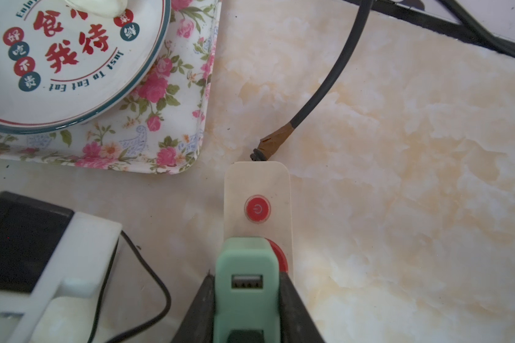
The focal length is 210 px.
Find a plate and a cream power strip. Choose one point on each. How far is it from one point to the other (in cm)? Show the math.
Plate: at (126, 87), depth ≈ 15.9 cm
Cream power strip: at (257, 180), depth ≈ 14.3 cm
Difference across the image ≈ 11.9 cm
Depth difference = 15.9 - 14.3 = 1.6 cm
Distance = sqrt(difference across the image^2 + depth difference^2) = sqrt(11.9^2 + 1.6^2) = 12.0 cm
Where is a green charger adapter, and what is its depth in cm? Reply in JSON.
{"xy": [247, 298], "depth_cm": 8.1}
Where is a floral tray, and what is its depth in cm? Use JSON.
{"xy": [164, 144], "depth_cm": 17.6}
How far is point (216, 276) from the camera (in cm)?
8.3
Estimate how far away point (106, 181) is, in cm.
17.3
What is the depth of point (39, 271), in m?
0.077
